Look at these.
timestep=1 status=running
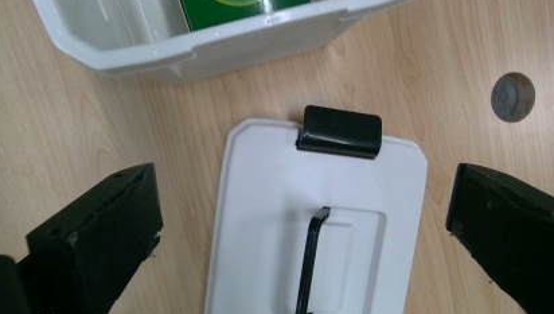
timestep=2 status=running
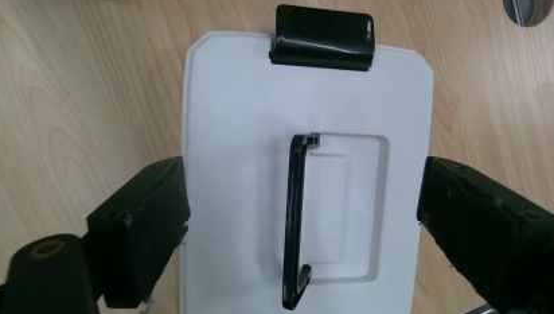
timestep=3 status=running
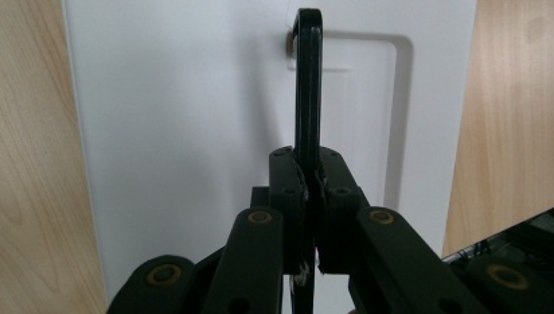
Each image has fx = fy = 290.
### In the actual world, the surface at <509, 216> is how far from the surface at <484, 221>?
1 inch.

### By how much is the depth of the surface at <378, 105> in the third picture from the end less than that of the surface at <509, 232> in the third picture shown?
34 inches.

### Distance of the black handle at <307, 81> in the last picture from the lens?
3 inches.

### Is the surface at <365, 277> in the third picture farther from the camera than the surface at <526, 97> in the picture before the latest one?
No.

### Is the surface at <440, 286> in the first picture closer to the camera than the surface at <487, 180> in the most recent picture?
No.

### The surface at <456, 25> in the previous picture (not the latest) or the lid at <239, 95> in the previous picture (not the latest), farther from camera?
The surface at <456, 25> in the previous picture (not the latest).

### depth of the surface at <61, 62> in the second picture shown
8 inches.

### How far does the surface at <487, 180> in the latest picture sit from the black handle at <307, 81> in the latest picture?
9 inches.

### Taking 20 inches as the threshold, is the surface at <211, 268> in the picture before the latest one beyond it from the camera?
No.

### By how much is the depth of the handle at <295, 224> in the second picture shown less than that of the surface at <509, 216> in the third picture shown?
4 inches.

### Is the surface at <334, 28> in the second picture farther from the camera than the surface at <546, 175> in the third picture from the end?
No.

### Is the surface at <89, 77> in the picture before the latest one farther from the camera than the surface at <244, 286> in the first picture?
No.

